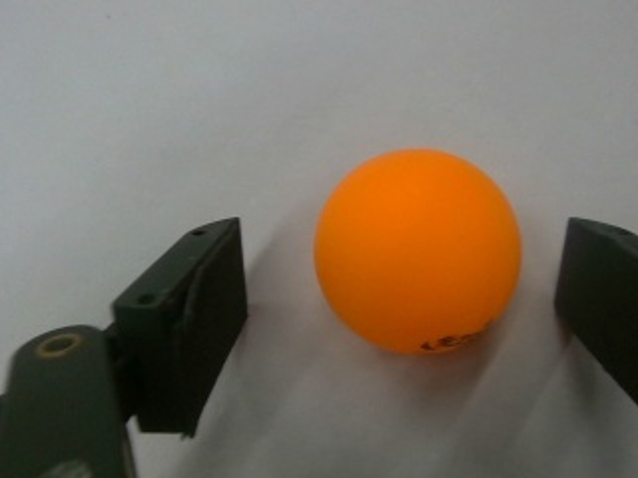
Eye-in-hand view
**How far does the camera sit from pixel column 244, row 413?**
0.098 meters

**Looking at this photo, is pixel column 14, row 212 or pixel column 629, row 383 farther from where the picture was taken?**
pixel column 14, row 212

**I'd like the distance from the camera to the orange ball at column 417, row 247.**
0.070 meters

